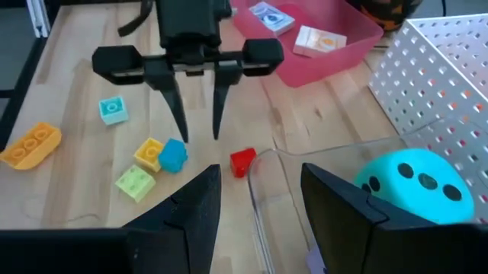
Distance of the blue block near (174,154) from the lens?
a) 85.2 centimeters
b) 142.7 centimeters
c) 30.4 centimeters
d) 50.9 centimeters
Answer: c) 30.4 centimeters
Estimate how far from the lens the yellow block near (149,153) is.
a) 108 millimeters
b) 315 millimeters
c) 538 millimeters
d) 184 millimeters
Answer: b) 315 millimeters
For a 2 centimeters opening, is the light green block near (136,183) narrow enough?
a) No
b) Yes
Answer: a) No
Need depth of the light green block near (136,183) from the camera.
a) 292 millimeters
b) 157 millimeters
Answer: a) 292 millimeters
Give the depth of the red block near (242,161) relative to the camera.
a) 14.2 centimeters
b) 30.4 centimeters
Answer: b) 30.4 centimeters
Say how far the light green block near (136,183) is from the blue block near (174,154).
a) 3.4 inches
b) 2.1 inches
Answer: b) 2.1 inches
